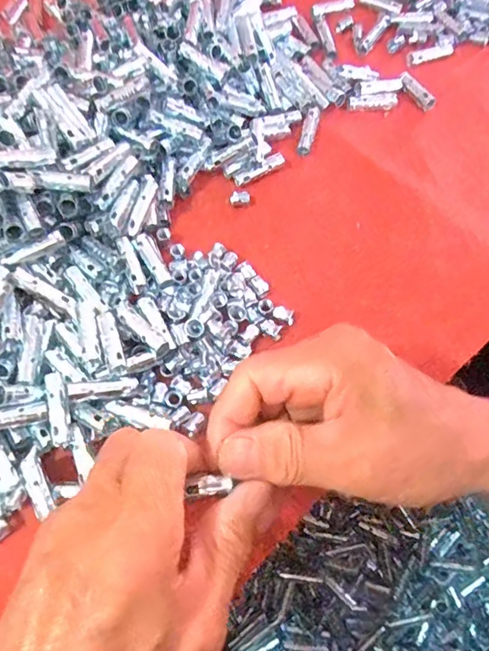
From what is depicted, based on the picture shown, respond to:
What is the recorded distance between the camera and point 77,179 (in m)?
0.292

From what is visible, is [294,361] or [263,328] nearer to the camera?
[294,361]

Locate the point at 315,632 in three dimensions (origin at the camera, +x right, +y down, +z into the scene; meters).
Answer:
(0.063, 0.272, 0.421)

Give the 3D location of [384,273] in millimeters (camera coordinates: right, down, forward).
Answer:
(95, -35, 320)

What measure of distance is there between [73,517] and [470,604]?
0.428 m

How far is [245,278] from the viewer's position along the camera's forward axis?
313 millimetres

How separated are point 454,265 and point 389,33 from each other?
0.786 feet

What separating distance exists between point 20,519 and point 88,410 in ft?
0.220

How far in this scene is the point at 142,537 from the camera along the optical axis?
6.17 inches

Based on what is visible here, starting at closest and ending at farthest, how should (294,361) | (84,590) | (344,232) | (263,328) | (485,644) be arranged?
(84,590) → (294,361) → (263,328) → (344,232) → (485,644)

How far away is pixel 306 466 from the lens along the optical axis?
7.50 inches

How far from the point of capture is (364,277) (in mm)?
321

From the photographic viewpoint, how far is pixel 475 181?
0.352 metres

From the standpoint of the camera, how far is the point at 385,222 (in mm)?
333

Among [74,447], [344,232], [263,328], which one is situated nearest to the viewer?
[74,447]

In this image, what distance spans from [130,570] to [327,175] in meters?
0.299

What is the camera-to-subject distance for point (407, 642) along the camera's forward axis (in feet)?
1.407

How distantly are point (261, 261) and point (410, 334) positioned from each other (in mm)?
110

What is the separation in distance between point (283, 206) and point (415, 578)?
369 millimetres

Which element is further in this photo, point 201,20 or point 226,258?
point 201,20

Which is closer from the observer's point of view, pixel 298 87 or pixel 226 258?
pixel 226 258

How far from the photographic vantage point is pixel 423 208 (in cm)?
33.2

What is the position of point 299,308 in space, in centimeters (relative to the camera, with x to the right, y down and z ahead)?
(3.6, -1.2, 31.2)
